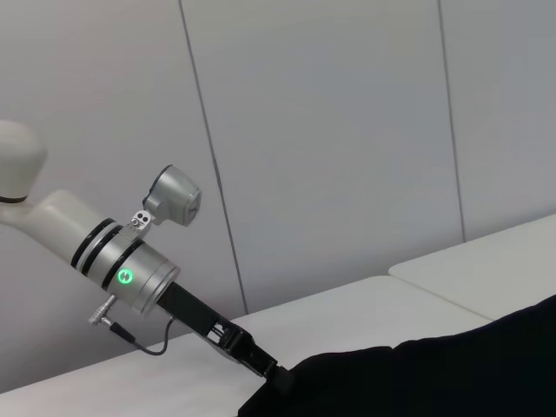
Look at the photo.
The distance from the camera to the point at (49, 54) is 26.9 inches.
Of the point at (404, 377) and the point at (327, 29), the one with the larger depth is the point at (327, 29).
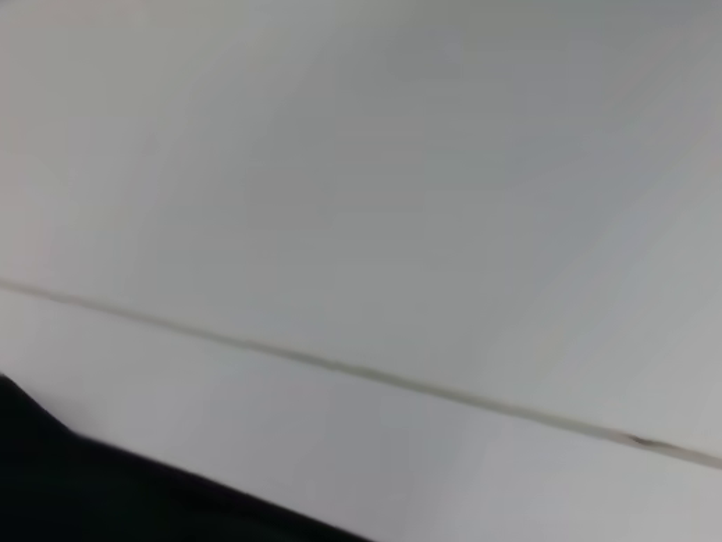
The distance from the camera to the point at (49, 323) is 16.0 inches.
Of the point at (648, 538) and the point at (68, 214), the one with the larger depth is the point at (68, 214).
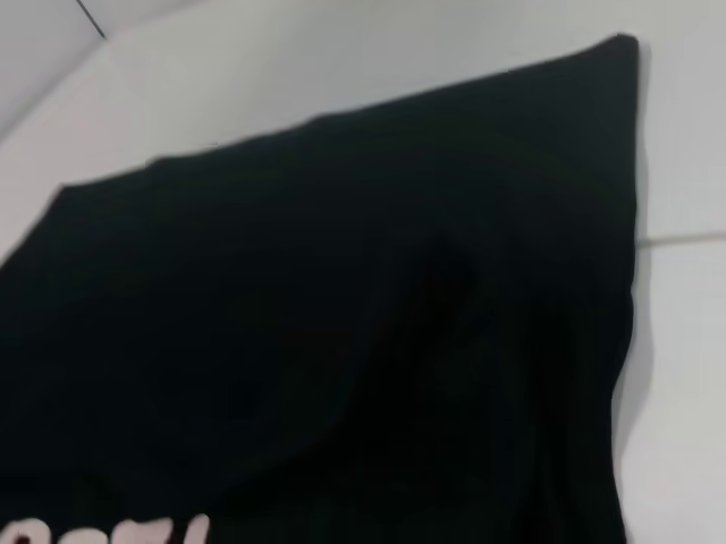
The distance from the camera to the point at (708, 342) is 10.7 inches.
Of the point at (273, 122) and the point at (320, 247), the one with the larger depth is the point at (273, 122).
